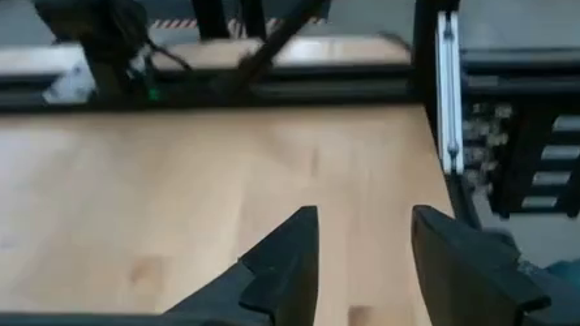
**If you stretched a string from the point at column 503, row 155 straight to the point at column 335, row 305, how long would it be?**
32.8 cm

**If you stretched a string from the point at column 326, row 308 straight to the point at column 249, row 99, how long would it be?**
27.2 cm

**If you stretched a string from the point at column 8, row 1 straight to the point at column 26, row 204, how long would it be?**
373.7 cm

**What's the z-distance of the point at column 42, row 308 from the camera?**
33.0 cm

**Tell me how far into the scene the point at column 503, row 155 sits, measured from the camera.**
50.4 cm

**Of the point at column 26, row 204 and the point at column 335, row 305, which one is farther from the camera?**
the point at column 26, row 204

